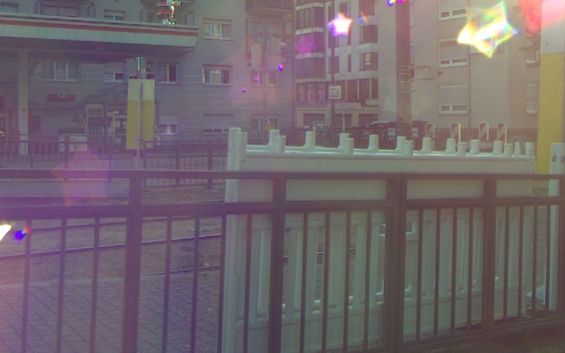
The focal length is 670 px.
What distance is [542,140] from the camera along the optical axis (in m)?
5.20

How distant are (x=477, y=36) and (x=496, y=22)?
52.2 inches

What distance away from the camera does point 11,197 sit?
1051 cm

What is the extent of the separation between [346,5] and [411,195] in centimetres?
7710

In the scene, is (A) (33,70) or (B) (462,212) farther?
(A) (33,70)

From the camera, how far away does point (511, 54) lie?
125ft

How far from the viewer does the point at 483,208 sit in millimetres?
3826

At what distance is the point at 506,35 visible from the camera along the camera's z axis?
1483 inches

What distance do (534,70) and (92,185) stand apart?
28.6ft

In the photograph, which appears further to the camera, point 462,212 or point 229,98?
point 229,98

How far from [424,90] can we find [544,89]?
37701mm

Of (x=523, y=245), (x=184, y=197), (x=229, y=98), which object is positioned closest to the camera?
(x=523, y=245)

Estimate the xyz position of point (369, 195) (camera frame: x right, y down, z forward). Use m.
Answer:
(0.41, 0.09, 3.37)

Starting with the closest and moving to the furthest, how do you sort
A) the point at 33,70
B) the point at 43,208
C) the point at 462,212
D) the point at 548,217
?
1. the point at 462,212
2. the point at 548,217
3. the point at 43,208
4. the point at 33,70

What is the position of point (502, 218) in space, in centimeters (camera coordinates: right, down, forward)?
(131, 23, 427)

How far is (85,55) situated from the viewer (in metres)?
35.8

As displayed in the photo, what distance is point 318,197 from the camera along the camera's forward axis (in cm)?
309

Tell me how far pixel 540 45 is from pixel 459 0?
3668cm

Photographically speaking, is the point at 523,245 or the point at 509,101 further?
the point at 509,101

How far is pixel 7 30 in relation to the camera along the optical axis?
2294cm

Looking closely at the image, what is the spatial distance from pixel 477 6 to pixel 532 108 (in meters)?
35.7

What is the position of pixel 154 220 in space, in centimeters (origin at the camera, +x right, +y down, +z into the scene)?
(-174, 58, 899)

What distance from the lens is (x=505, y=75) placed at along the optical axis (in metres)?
37.8
